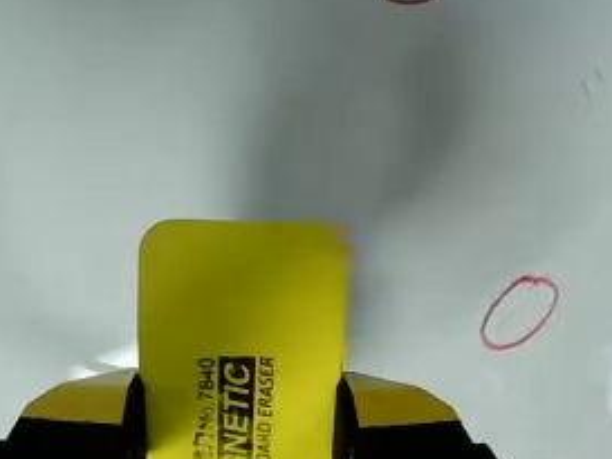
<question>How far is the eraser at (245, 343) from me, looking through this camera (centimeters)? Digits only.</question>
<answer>9.9</answer>
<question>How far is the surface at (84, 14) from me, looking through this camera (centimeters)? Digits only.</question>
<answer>18.9</answer>
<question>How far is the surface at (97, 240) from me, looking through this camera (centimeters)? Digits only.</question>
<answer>19.7</answer>
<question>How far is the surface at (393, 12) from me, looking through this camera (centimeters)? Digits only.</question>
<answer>20.2</answer>
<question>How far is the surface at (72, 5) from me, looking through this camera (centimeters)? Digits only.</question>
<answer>18.8</answer>
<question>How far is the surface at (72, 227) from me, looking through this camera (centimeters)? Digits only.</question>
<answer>19.5</answer>
